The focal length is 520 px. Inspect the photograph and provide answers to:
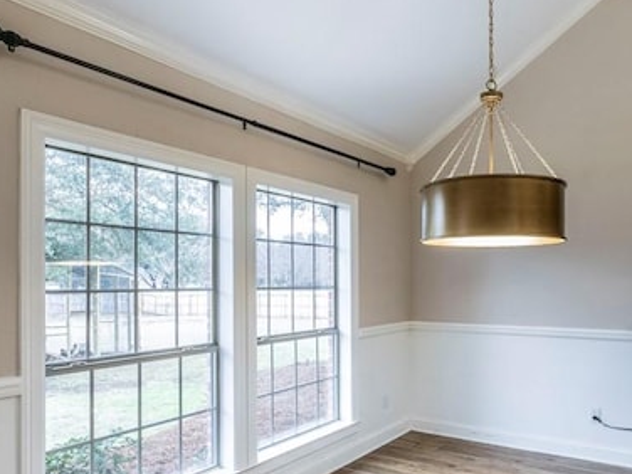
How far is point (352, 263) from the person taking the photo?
4.17 meters

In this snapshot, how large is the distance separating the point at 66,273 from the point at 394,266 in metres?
2.84

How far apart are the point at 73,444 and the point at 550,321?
343 centimetres

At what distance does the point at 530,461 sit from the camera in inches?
150

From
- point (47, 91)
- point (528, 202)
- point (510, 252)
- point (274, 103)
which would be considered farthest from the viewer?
point (510, 252)

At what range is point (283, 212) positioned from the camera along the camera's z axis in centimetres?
376

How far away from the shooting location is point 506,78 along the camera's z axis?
4.30m

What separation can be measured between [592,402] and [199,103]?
141 inches

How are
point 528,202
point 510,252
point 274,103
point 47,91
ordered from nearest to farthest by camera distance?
point 528,202, point 47,91, point 274,103, point 510,252

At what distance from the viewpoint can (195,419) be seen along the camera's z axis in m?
3.08

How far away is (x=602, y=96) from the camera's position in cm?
386

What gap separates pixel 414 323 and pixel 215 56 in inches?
116

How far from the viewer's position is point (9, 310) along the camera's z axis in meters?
2.27

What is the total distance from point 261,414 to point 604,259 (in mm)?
2842

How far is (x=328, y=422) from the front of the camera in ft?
13.2

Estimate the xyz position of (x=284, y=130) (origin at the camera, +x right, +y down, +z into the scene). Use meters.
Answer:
(-0.19, -0.72, 3.61)

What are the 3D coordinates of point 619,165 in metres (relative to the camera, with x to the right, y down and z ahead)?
(2.36, -0.56, 3.78)

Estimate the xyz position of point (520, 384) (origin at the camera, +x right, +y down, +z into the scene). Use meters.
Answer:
(1.75, 1.26, 4.16)

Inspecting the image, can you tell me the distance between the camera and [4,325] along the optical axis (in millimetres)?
2263

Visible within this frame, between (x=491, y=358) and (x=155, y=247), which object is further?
(x=491, y=358)

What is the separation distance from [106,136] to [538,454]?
151 inches

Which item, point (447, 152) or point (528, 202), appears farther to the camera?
point (447, 152)

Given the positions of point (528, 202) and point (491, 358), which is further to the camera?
point (491, 358)
